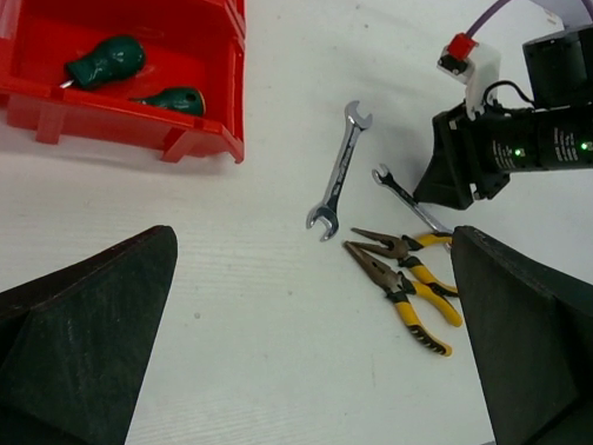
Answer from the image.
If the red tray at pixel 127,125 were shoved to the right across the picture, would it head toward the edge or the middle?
the middle
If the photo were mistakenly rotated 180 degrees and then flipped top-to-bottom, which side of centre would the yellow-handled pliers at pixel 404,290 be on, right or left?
left
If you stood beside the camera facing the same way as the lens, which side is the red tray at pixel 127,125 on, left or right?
left
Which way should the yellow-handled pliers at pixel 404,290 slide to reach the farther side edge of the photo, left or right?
left
